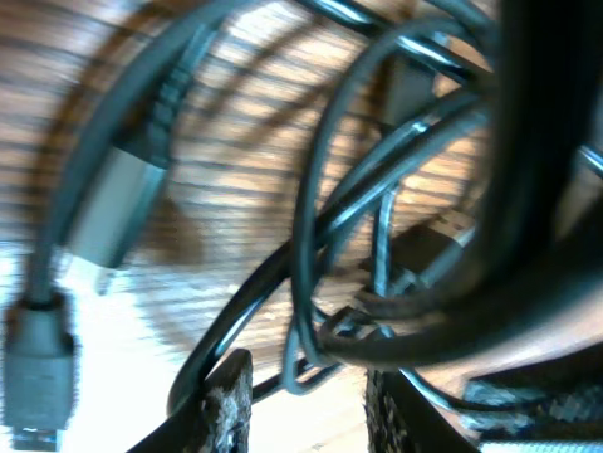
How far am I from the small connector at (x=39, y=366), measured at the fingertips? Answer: 6.1 centimetres
